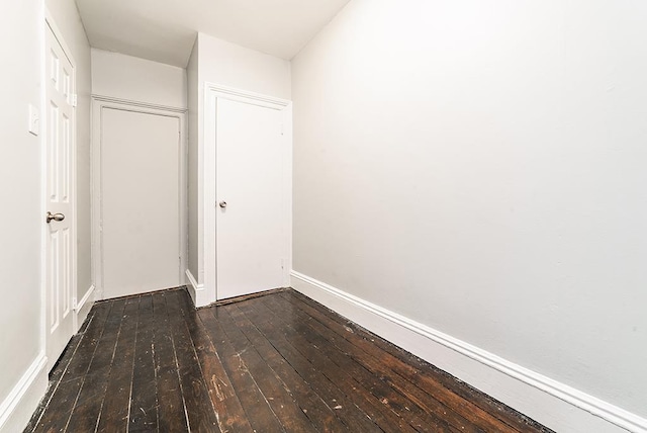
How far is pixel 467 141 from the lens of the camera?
58.5 inches

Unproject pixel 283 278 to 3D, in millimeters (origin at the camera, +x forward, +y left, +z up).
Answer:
(3125, 450, -701)

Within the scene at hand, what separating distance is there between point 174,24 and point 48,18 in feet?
3.74

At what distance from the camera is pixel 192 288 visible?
284cm

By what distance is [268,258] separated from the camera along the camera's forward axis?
3027 mm

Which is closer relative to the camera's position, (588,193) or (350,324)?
(588,193)

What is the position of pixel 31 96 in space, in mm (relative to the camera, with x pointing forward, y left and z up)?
(1366, 1437, 590)

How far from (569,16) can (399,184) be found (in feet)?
3.50

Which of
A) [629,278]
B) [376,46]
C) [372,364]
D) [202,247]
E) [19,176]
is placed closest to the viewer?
[629,278]

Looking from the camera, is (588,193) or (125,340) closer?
(588,193)

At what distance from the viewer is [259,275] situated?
2971 mm

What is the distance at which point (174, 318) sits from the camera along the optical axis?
2.39 meters

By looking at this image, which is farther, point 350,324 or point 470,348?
point 350,324

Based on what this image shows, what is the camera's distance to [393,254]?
6.31ft

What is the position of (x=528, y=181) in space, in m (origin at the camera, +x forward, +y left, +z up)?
(1.26, -0.93, 0.16)

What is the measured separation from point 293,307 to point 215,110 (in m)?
2.02

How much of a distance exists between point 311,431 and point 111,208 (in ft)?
9.67

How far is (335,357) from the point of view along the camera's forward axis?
69.1 inches

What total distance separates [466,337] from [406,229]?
0.70m

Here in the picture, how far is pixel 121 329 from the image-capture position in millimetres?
2178

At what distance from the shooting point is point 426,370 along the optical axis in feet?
5.27

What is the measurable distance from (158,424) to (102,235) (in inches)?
93.4

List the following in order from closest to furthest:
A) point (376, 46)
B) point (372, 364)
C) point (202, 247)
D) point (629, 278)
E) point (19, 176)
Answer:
point (629, 278)
point (19, 176)
point (372, 364)
point (376, 46)
point (202, 247)
